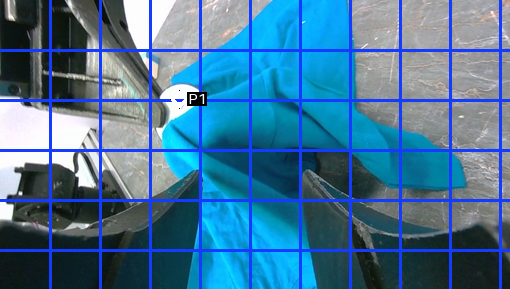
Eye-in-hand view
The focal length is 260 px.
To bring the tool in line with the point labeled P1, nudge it left.
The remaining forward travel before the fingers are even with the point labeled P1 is 4 centimeters.
